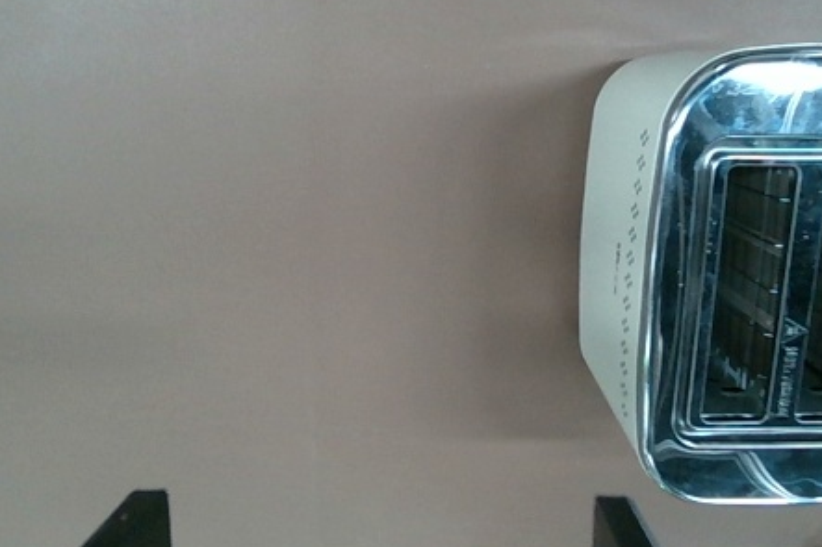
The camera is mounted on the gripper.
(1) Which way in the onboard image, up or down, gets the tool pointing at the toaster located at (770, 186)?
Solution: up
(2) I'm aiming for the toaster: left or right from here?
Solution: right
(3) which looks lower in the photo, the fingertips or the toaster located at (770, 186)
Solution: the fingertips
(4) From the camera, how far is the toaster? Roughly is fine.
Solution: 376 mm
